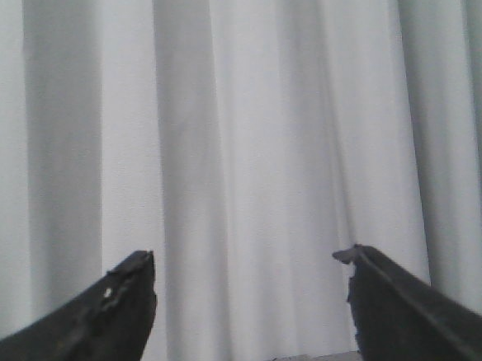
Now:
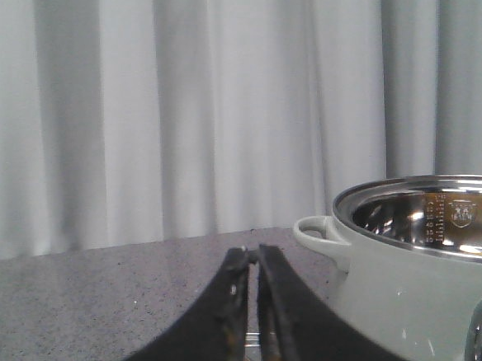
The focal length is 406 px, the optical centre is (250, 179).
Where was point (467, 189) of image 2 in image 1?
out of view
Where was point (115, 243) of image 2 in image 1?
out of view
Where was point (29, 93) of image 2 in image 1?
[18, 213]
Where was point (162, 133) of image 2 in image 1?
[167, 249]
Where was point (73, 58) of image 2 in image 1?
[70, 171]
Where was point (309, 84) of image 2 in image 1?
[332, 186]
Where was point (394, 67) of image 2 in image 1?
[427, 163]
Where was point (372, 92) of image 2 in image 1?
[406, 193]
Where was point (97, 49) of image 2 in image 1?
[97, 159]
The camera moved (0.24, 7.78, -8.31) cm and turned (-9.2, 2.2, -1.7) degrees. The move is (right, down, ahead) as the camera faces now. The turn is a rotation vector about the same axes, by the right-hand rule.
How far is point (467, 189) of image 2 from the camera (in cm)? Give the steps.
In image 1: out of view, so can't triangulate
Depth ≈ 45.4 cm
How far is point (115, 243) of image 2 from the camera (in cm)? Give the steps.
In image 1: out of view, so can't triangulate
Depth ≈ 70.3 cm
